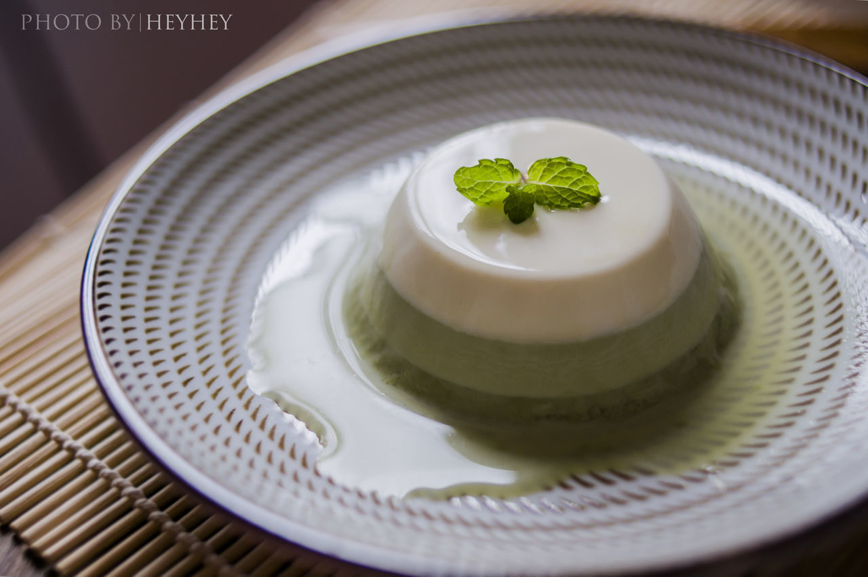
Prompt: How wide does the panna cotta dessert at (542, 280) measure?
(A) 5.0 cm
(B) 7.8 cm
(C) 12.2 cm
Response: (B) 7.8 cm

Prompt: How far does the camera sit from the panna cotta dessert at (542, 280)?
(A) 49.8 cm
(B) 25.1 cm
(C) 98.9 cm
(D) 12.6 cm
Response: (B) 25.1 cm

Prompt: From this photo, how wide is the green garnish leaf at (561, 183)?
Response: 1.1 cm.

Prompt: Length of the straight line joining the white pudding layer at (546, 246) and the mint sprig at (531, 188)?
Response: 1.4 cm.

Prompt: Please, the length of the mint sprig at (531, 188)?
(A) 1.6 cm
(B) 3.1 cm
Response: (B) 3.1 cm

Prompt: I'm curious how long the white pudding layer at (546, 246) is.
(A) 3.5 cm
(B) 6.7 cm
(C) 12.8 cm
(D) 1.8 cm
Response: (B) 6.7 cm

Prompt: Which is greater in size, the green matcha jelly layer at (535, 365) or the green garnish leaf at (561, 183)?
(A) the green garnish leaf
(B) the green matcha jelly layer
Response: (B) the green matcha jelly layer

